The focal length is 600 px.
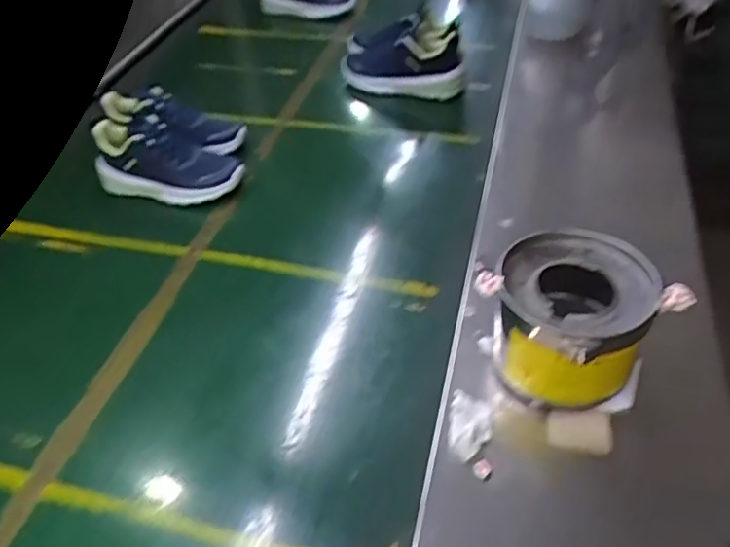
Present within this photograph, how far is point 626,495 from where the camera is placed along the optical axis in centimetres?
54.2

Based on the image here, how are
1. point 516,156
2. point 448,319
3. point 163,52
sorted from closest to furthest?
point 448,319 → point 516,156 → point 163,52

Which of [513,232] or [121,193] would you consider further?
[121,193]

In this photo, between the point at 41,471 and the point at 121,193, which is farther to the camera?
the point at 121,193

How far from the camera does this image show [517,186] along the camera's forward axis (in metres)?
1.293

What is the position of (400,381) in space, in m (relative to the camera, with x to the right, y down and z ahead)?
(0.040, 0.122, 0.680)

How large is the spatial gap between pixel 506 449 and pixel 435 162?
1.940 feet

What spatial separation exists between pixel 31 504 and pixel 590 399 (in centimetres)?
54.3

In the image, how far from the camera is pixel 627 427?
0.575 meters

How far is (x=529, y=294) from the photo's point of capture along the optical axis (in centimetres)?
54.6

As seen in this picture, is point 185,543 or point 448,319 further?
point 448,319

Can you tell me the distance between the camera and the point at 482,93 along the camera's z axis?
108.2cm

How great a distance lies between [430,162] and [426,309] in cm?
39.5

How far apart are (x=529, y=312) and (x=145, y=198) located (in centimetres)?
62.7

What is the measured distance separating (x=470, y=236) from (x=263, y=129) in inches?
17.14

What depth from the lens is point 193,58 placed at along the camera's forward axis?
4.679 feet

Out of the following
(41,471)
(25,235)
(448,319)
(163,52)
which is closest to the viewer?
(41,471)

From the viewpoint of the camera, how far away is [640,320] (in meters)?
0.499

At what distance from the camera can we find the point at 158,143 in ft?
2.835

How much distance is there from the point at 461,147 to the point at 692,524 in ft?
2.034

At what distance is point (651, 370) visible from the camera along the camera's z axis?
59.3cm

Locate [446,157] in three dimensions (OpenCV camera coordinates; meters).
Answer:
(0.137, -0.196, 1.006)

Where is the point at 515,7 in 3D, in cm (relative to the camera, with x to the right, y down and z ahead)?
(34.0, -60.1, 135.1)
